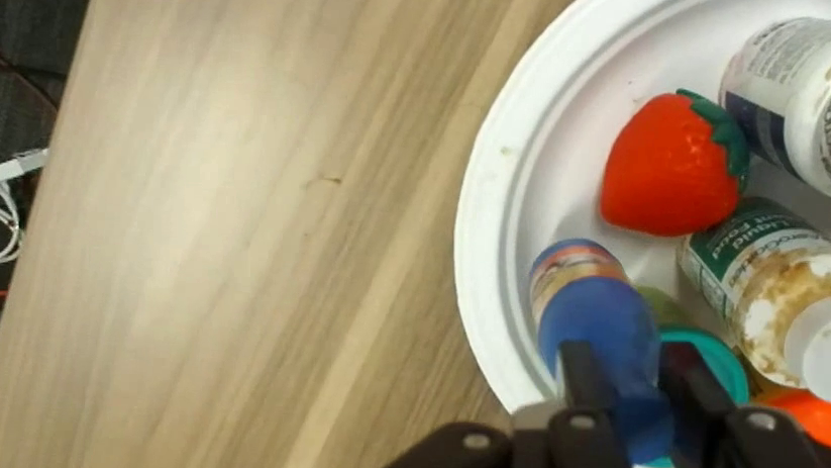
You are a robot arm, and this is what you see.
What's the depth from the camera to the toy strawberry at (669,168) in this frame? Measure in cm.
Estimated at 22.5cm.
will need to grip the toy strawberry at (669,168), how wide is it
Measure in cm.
Best guess: 4.3cm.
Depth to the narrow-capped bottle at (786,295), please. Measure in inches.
The camera is 8.0in from the narrow-capped bottle at (786,295).
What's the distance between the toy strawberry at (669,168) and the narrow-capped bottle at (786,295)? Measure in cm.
It's about 5.2cm.
